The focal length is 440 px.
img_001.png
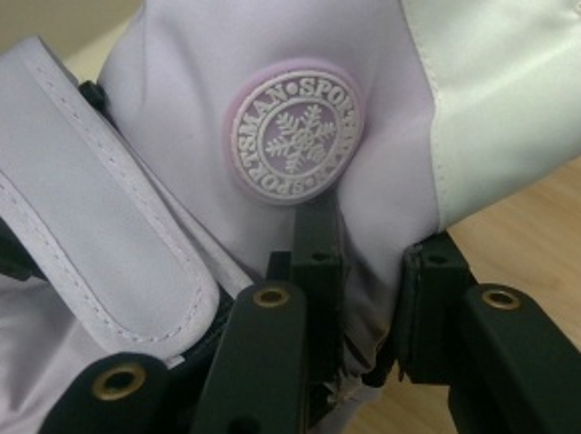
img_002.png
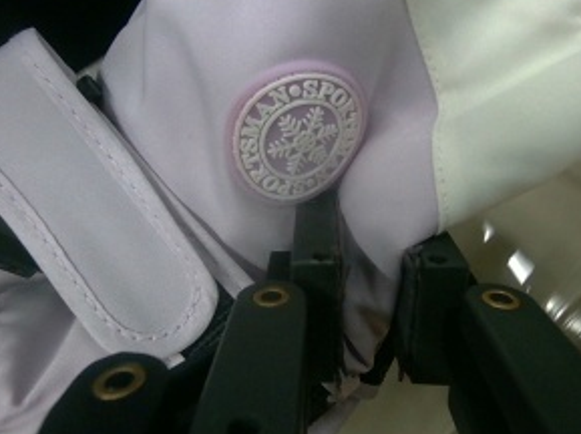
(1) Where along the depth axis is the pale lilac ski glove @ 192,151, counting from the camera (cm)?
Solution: 7.8 cm.
